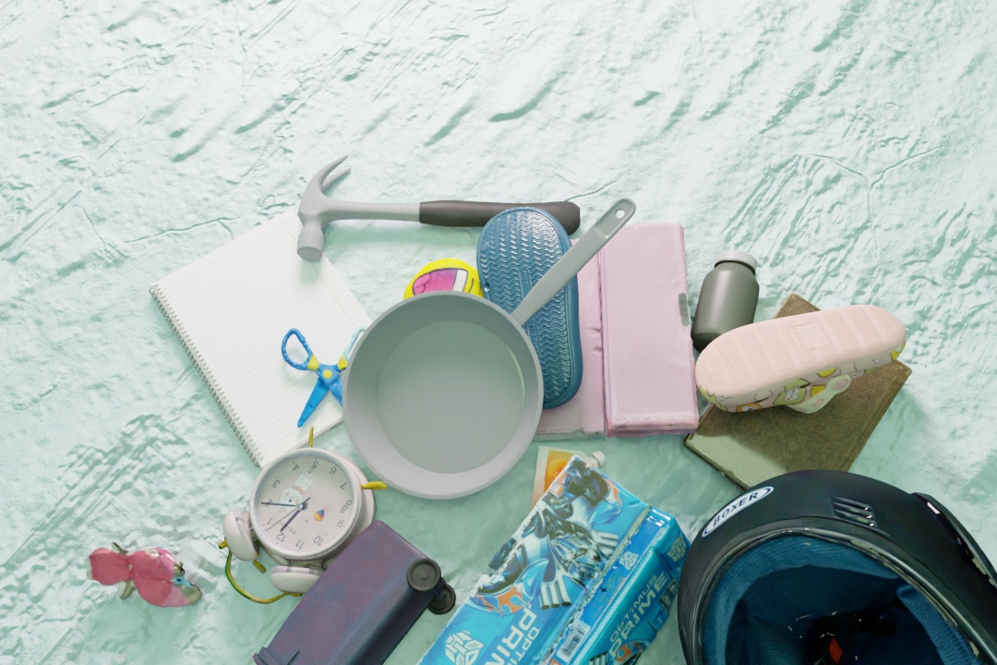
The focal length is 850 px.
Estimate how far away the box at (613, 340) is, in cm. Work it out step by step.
Edges: (627, 224), (627, 435)
True size: about 21.8 cm
Apparent size = 435 - 224 = 211 px
Distance from the camera = focal length * true size / apparent size = 850 * 21.8 / 211 = 87.8 cm
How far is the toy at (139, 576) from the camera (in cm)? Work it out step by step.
Edges: (90, 577), (199, 587)
True size: about 10.1 cm
Apparent size = sqrt((199 - 90)^2 + (587 - 577)^2) = 109 px
Distance from the camera = focal length * true size / apparent size = 850 * 10.1 / 109 = 78.8 cm
